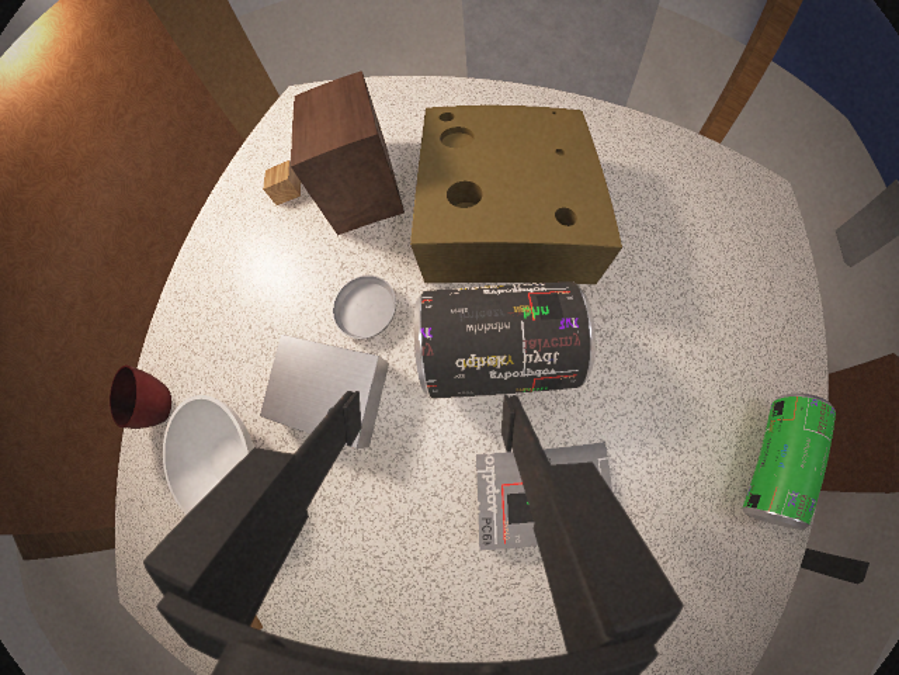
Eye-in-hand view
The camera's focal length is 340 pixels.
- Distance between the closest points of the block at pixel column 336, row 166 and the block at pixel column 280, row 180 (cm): 3.7 cm
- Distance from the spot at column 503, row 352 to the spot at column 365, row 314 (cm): 13.7 cm
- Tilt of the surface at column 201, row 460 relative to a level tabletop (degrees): 31 degrees
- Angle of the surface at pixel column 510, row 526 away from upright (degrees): 75 degrees
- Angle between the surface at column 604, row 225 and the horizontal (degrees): 0 degrees
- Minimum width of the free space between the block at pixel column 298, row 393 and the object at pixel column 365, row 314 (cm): 1.2 cm
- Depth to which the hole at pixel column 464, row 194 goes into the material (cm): 2.7 cm
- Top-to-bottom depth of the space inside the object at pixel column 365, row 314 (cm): 0.9 cm
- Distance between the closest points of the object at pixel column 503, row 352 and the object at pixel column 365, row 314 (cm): 2.9 cm
